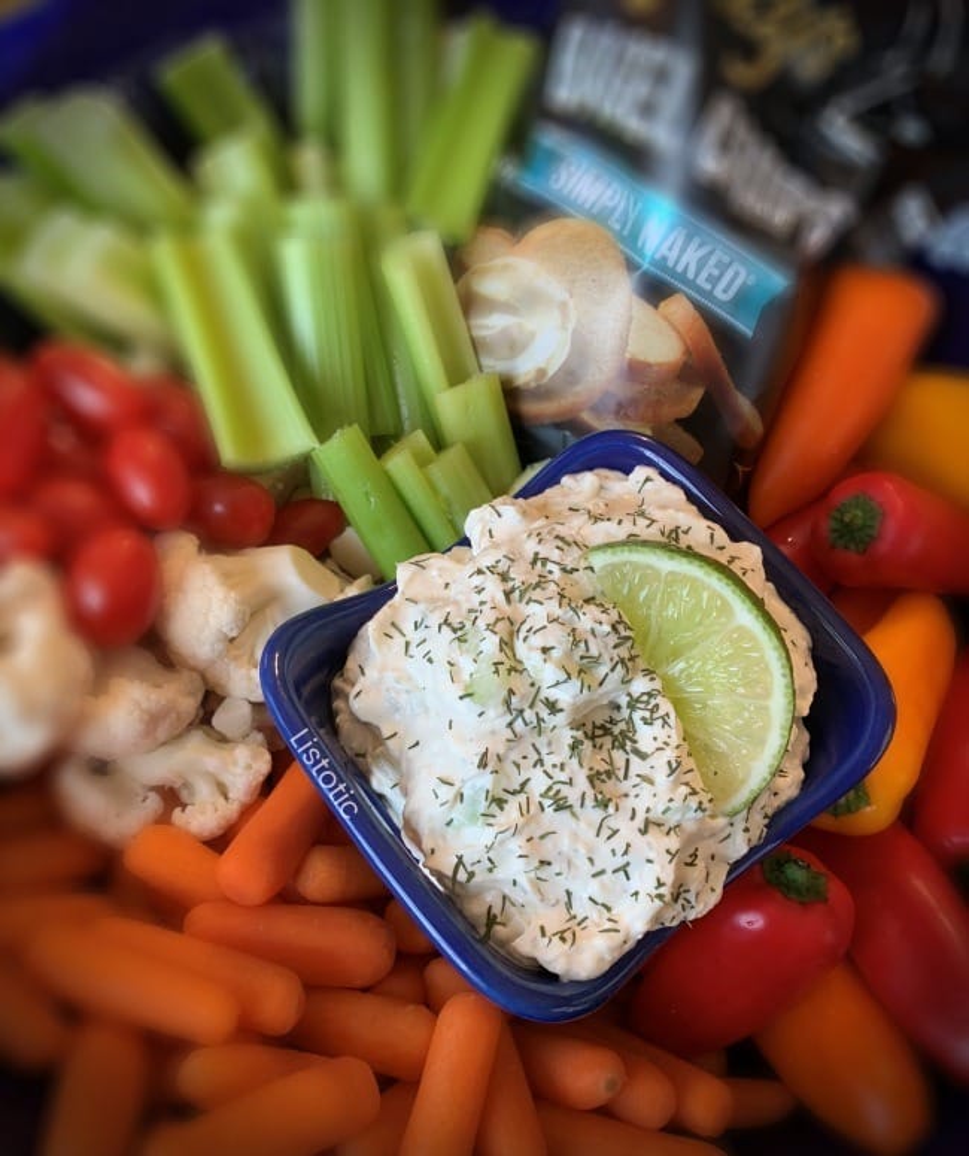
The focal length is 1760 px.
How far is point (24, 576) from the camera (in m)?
0.245
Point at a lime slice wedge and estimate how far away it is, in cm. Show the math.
Location: (708, 661)
Endpoints: (643, 542), (768, 780)
Apparent size = sqrt((768 - 643)**2 + (780 - 542)**2) = 269 px
True size ~ 4.7 cm
Depth = focal length * true size / apparent size = 1760 * 4.7 / 269 = 30.8 cm
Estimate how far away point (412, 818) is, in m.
0.302
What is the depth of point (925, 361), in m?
0.384
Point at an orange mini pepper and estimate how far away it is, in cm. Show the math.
Location: (917, 707)
Endpoints: (866, 833), (932, 594)
Apparent size = sqrt((932 - 866)**2 + (833 - 594)**2) = 248 px
True size ~ 5.0 cm
Depth = focal length * true size / apparent size = 1760 * 5.0 / 248 = 35.5 cm
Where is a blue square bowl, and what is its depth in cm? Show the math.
Location: (373, 830)
Endpoints: (328, 803), (869, 655)
Apparent size = sqrt((869 - 328)**2 + (803 - 655)**2) = 561 px
True size ~ 9.9 cm
Depth = focal length * true size / apparent size = 1760 * 9.9 / 561 = 31.1 cm
